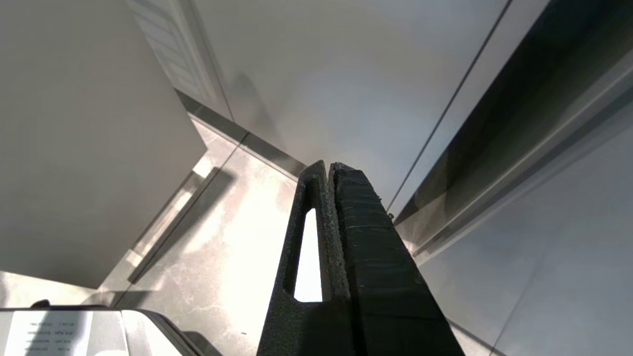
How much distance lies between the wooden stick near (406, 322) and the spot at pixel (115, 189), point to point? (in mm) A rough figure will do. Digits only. wooden stick not visible
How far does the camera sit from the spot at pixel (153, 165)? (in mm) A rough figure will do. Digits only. 611
